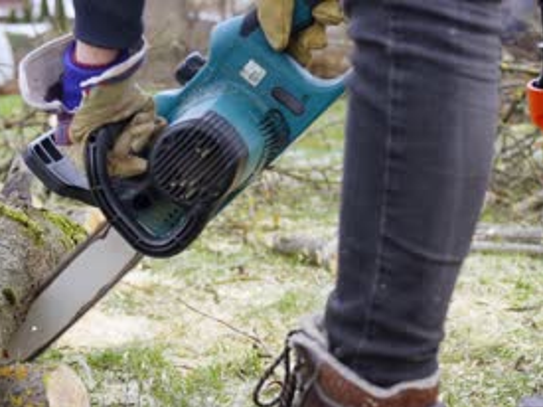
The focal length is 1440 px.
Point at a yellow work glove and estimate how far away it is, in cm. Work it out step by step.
Position in the image: (93, 105)
Edge pixels: (24, 58), (151, 143)
Size in the image = √((151 − 24)² + (143 − 58)²) = 153 px
Real size ≈ 22.8 cm
Distance = focal length × real size / size in the image = 1440 × 22.8 / 153 = 214.6 cm
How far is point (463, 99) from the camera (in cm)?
169.9
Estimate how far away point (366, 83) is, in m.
1.73
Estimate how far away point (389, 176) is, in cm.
172.0
